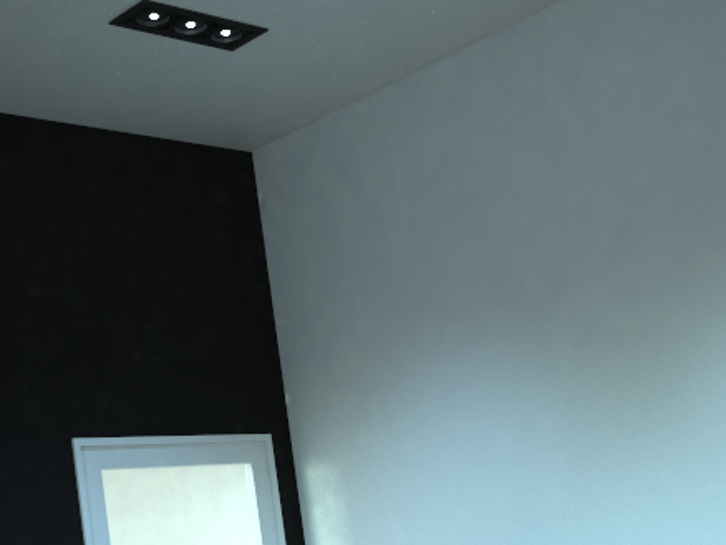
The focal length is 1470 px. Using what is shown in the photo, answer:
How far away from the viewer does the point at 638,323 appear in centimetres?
623

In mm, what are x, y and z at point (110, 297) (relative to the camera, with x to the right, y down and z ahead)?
(-1223, 128, 7248)

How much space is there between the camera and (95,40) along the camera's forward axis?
254 inches

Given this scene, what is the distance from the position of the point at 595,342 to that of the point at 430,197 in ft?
4.04

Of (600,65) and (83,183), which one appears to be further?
(83,183)

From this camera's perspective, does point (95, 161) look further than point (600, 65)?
Yes

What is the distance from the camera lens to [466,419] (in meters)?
6.91

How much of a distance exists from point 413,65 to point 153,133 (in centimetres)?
141

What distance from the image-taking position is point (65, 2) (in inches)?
238

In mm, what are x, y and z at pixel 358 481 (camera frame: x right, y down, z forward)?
(-23, 1057, 7409)

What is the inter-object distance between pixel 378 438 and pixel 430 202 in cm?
119

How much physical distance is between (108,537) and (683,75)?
3.33 metres

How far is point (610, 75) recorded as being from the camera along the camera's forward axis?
644 centimetres

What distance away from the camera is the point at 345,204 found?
24.9ft

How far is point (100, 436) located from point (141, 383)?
0.38 meters

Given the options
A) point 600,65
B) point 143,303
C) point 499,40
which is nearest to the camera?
point 600,65

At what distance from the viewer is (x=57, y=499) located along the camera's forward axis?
673 cm

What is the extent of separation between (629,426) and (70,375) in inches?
103

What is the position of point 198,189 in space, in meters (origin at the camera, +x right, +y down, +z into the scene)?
(-0.85, -0.42, 7.82)

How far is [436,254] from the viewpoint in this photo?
7116mm

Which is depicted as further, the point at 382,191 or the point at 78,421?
the point at 382,191

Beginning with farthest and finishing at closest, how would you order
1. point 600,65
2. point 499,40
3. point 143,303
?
point 143,303
point 499,40
point 600,65

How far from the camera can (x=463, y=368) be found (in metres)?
6.95
